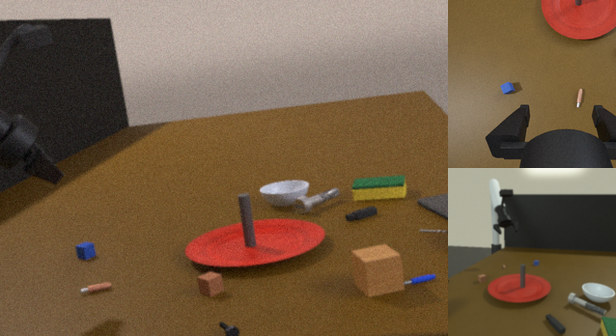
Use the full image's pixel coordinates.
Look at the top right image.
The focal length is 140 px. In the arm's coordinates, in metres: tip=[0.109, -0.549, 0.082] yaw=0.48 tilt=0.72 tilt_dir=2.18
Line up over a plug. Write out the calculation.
Plug: at (579, 97)
Spot straight below the gripper: (565, 106)
Offset right in the picture: about 0.031 m
Offset up in the picture: about 0.021 m
Picture right, in the arm's axes = (cos(yaw), sin(yaw)) = (cos(0.48), sin(0.48)) = (0.887, 0.462)
Picture up, in the arm's axes = (-sin(yaw), cos(yaw)) = (-0.462, 0.887)
Move = offset right * picture right + offset up * picture up = 0.031 * (0.887, 0.462) + 0.021 * (-0.462, 0.887) = (0.018, 0.033) m
New position = tip + move = (0.109, -0.549) + (0.018, 0.033) = (0.127, -0.516) m
Distance to move = sqrt(0.018^2 + 0.033^2) = 0.038 m
Lined up already (within 0.02 m)? 0.038 >= 0.02, so no
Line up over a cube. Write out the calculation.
Cube: at (507, 88)
Spot straight below the gripper: (565, 106)
Offset right in the picture: about -0.133 m
Offset up in the picture: about 0.043 m
Picture right, in the arm's axes = (cos(yaw), sin(yaw)) = (cos(0.48), sin(0.48)) = (0.887, 0.462)
Picture up, in the arm's axes = (-sin(yaw), cos(yaw)) = (-0.462, 0.887)
Move = offset right * picture right + offset up * picture up = -0.133 * (0.887, 0.462) + 0.043 * (-0.462, 0.887) = (-0.138, -0.023) m
New position = tip + move = (0.109, -0.549) + (-0.138, -0.023) = (-0.029, -0.572) m
Distance to move = sqrt((-0.138)^2 + (-0.023)^2) = 0.140 m
Lined up already (within 0.02 m)? 0.140 >= 0.02, so no
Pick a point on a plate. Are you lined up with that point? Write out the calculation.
Plate: at (583, 16)
Spot straight below the gripper: (565, 106)
Offset right in the picture: about 0.047 m
Offset up in the picture: about 0.220 m
Picture right, in the arm's axes = (cos(yaw), sin(yaw)) = (cos(0.48), sin(0.48)) = (0.887, 0.462)
Picture up, in the arm's axes = (-sin(yaw), cos(yaw)) = (-0.462, 0.887)
Move = offset right * picture right + offset up * picture up = 0.047 * (0.887, 0.462) + 0.220 * (-0.462, 0.887) = (-0.060, 0.217) m
New position = tip + move = (0.109, -0.549) + (-0.060, 0.217) = (0.049, -0.332) m
Distance to move = sqrt((-0.060)^2 + 0.217^2) = 0.225 m
Lined up (within 0.02 m)? 0.225 >= 0.02, so no
